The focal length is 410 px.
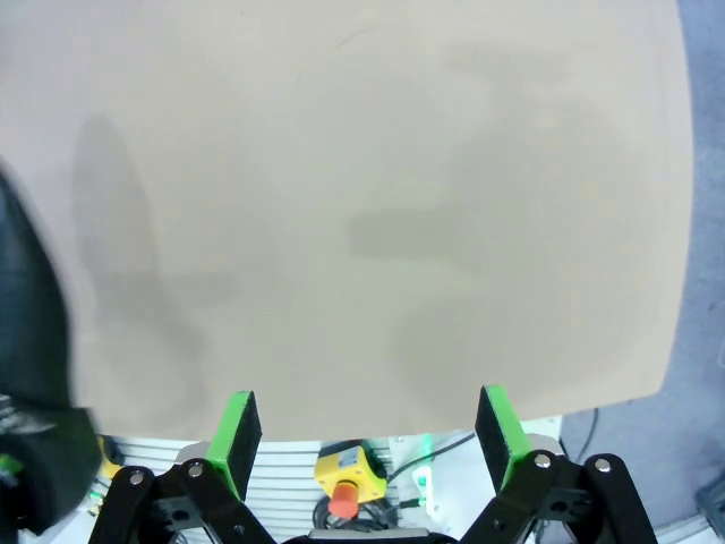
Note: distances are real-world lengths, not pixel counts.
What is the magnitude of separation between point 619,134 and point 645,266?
112 mm

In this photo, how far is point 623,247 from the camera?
279 millimetres

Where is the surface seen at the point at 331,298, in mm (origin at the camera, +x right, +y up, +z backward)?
(-24, -14, -316)

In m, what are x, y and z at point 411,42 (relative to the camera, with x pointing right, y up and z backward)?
(0.032, 0.156, -0.237)

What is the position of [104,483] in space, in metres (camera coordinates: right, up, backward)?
(-0.501, -0.393, -0.619)

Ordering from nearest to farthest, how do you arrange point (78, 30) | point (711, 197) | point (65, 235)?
point (78, 30)
point (65, 235)
point (711, 197)

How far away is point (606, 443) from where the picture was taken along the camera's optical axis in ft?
4.82

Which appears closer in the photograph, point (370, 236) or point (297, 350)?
point (370, 236)

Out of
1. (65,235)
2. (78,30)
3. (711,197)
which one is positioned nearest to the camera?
(78,30)

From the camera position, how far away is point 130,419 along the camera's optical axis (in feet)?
1.31

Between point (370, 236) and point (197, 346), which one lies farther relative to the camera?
point (197, 346)

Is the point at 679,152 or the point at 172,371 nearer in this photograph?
the point at 679,152

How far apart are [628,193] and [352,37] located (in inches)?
8.99

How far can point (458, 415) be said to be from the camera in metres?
0.35

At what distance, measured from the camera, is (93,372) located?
377 millimetres

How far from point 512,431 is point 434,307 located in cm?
21.3

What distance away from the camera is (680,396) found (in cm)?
135.7

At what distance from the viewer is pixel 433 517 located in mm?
456

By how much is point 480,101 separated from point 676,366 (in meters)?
1.66

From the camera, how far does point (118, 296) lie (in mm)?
334

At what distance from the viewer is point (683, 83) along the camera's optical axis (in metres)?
0.22

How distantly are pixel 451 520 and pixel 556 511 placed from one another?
416 mm

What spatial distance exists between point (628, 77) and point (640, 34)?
0.04 m
